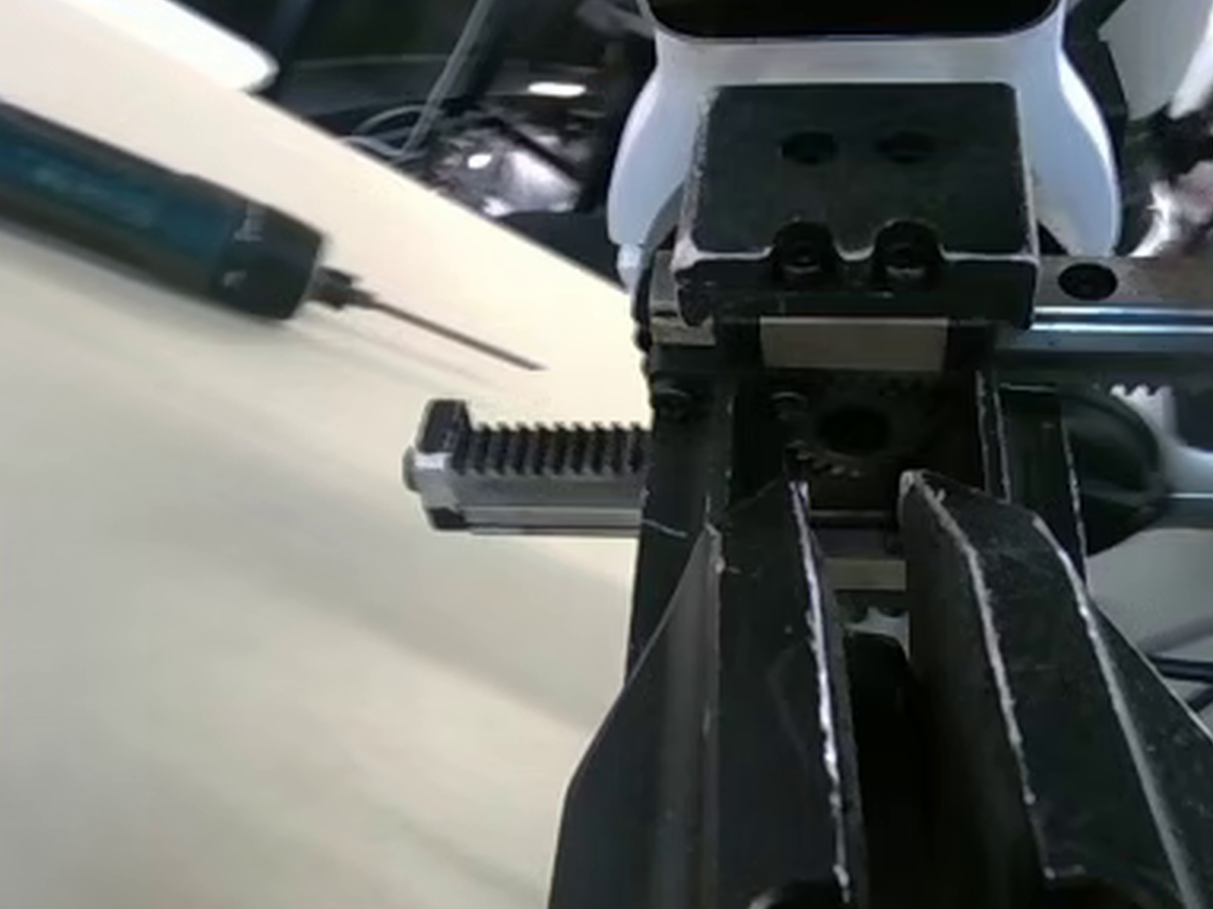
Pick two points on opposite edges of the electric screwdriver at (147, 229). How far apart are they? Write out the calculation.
Real span ≈ 3.5 cm
Edges: (133, 270), (169, 172)
Span in the image = sqrt((169 - 133)^2 + (270 - 172)^2) = 104 px
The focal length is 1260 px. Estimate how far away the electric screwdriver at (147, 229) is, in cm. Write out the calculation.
Distance from the camera = focal length * real span / span in the image = 1260 * 3.5 / 104 = 42.4 cm
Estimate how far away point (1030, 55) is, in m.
0.12
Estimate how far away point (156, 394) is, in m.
0.38
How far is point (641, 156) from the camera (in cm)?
14.1
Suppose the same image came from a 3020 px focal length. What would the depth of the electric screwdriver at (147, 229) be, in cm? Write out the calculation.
Distance from the camera = focal length * real span / span in the image = 3020 * 3.5 / 104 = 101.6 cm
